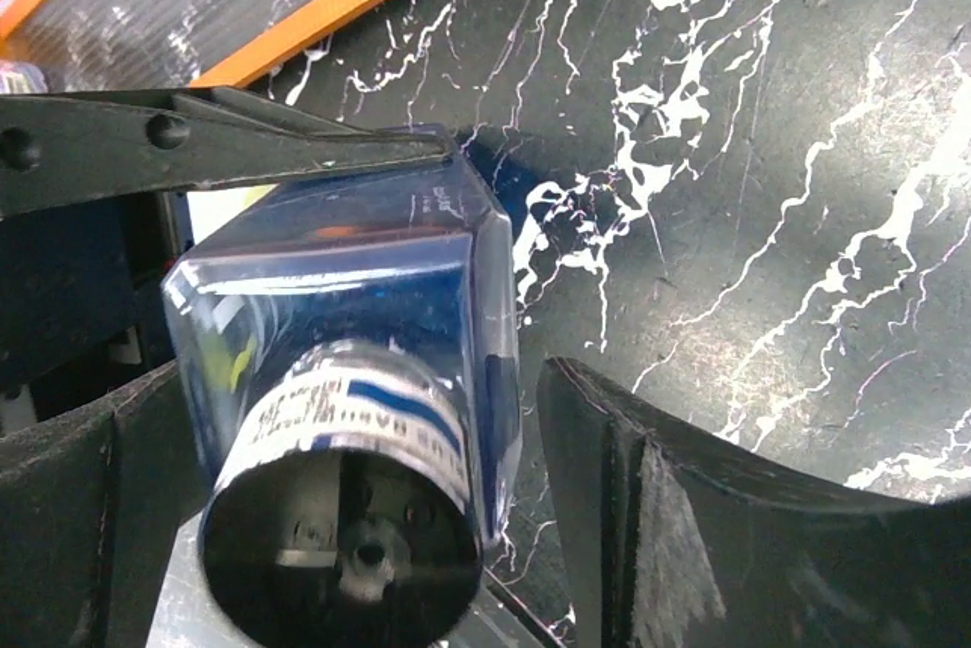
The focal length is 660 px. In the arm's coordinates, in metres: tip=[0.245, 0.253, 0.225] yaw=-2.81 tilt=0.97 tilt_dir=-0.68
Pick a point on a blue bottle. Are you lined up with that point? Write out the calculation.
Blue bottle: at (339, 301)
Spot straight below the gripper: (374, 369)
Error right in the image ≈ 0.018 m, ignoring height (the point only appears left of the landing spot because of the viewpoint)
Error up in the image ≈ 0.019 m
Image right, in the arm's axes = (cos(yaw), sin(yaw)) = (cos(-2.81), sin(-2.81)) = (-0.946, -0.326)
Image up, in the arm's axes = (-sin(yaw), cos(yaw)) = (0.326, -0.946)
Move = error right · image right + error up · image up = 0.018 · (-0.946, -0.326) + 0.019 · (0.326, -0.946) = (-0.011, -0.024) m
New position = tip + move = (0.245, 0.253) + (-0.011, -0.024) = (0.234, 0.229) m
Length of the move = √((-0.011)² + (-0.024)²) = 0.026 m
Lined up (within 0.02 m)? 0.026 ≥ 0.02, so no
